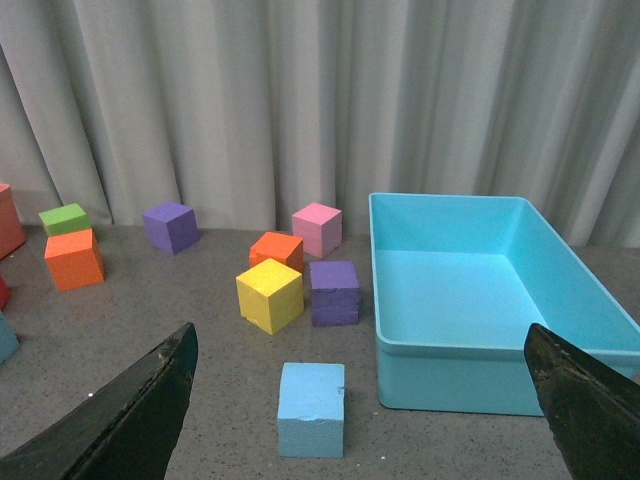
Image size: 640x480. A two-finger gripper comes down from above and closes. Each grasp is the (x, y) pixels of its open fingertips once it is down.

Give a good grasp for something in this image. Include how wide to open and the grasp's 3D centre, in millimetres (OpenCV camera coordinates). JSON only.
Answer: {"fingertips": [[44, 267], [106, 252]], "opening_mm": 83, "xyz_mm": [-363, 23, 589]}

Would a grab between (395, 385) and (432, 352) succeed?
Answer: Yes

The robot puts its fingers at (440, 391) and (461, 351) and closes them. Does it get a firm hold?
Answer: Yes

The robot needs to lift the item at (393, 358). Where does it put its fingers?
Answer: [[358, 302], [392, 322]]

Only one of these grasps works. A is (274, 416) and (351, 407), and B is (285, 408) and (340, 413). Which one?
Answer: A

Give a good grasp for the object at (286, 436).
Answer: [[271, 409], [354, 412]]

